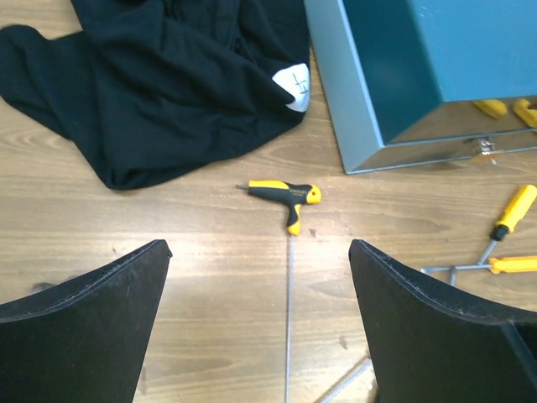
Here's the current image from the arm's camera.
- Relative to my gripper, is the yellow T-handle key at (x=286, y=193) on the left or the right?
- right
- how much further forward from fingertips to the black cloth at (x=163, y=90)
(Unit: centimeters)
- ~19.7 cm
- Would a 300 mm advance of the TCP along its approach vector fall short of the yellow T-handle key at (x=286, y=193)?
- no
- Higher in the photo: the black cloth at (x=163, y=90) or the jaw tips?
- the black cloth at (x=163, y=90)
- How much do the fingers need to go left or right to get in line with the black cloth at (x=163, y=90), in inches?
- left: 3.7 in
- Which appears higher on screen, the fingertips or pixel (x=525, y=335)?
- the fingertips
